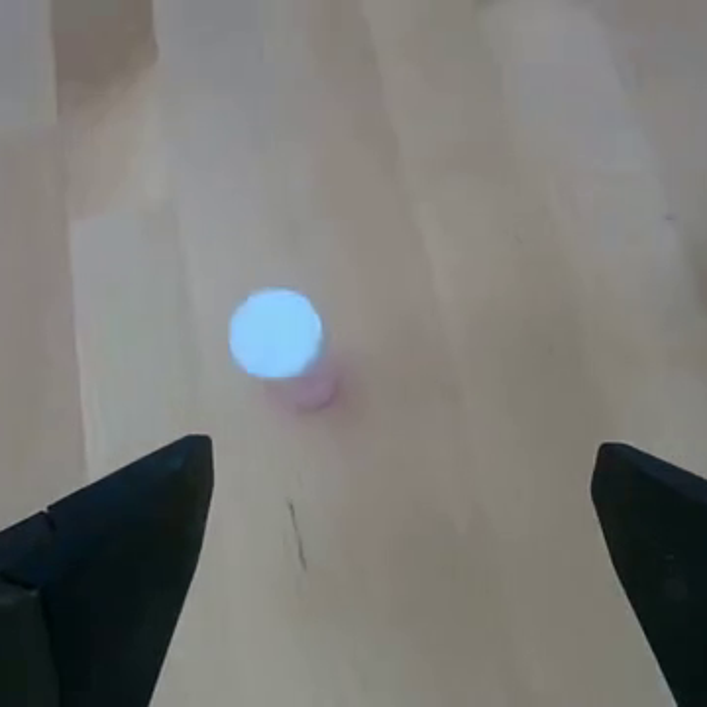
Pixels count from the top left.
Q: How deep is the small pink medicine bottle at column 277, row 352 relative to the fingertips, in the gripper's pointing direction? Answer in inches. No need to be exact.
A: 3 inches
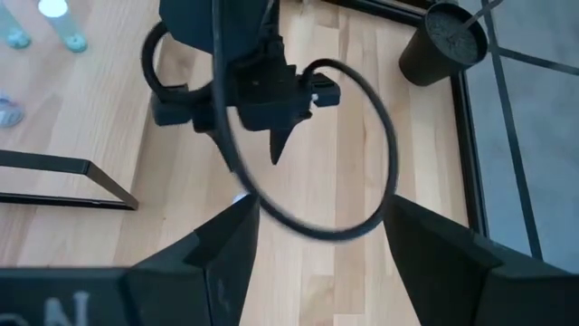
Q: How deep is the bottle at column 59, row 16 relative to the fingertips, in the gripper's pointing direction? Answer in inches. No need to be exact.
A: 9 inches
